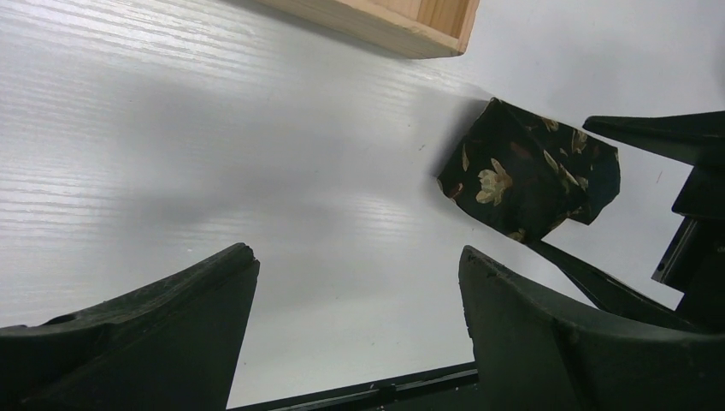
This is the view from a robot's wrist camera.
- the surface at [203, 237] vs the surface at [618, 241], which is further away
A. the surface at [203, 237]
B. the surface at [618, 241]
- B
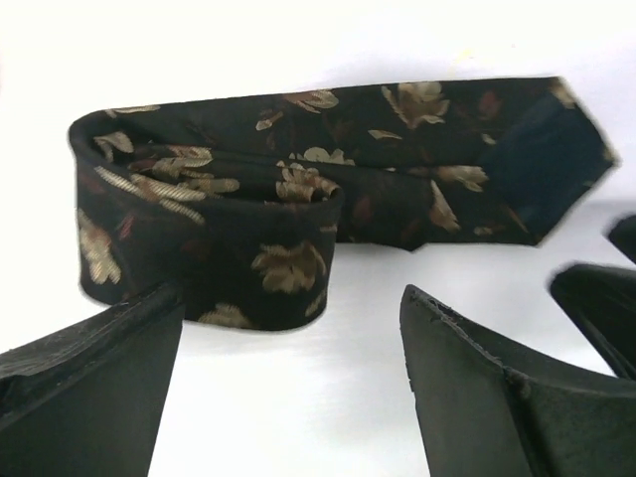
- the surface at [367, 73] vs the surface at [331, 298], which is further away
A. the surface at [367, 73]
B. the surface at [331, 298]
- B
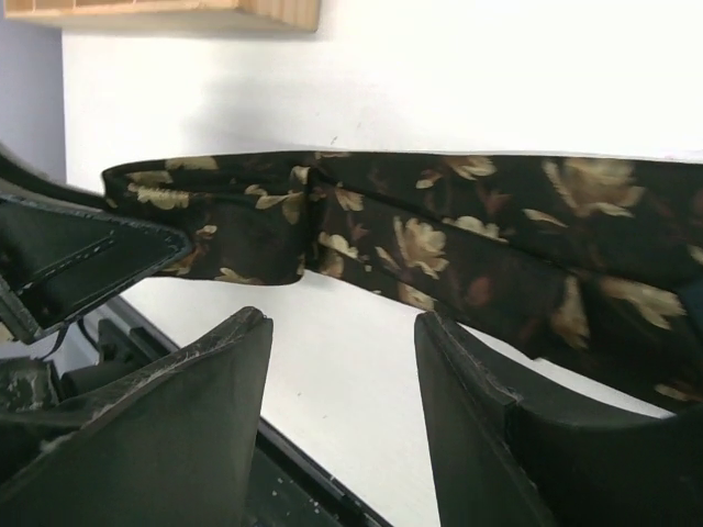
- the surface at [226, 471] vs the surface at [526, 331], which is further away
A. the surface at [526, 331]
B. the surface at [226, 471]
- A
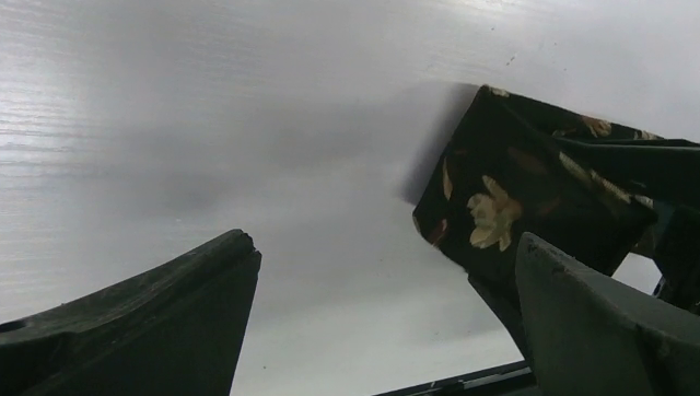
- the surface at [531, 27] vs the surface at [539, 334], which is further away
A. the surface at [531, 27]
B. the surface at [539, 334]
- A
